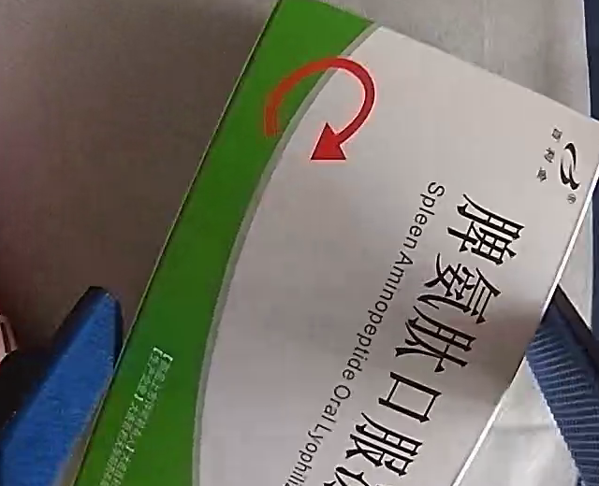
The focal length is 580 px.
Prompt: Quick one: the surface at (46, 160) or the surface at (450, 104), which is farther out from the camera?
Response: Depth comparison of the surface at (450, 104) and the surface at (46, 160): the farther is the surface at (46, 160).

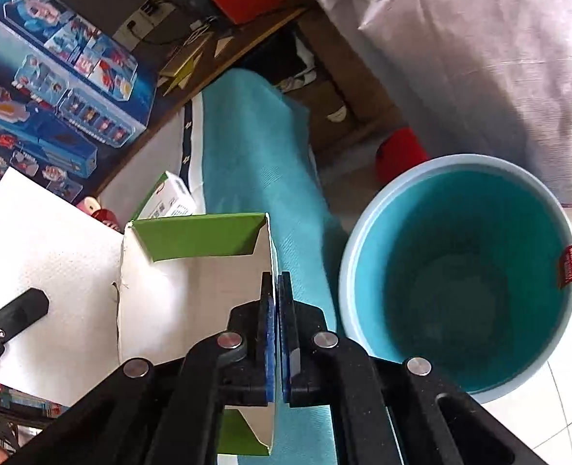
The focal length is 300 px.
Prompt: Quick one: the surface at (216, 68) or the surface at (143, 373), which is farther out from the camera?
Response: Depth comparison of the surface at (143, 373) and the surface at (216, 68): the farther is the surface at (216, 68).

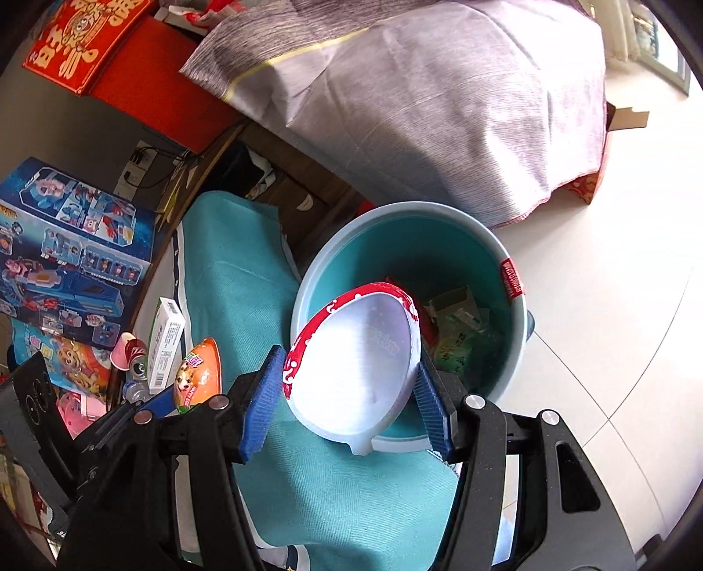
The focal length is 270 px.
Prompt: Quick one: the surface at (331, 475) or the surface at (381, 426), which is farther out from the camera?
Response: Depth comparison of the surface at (381, 426) and the surface at (331, 475): the farther is the surface at (331, 475).

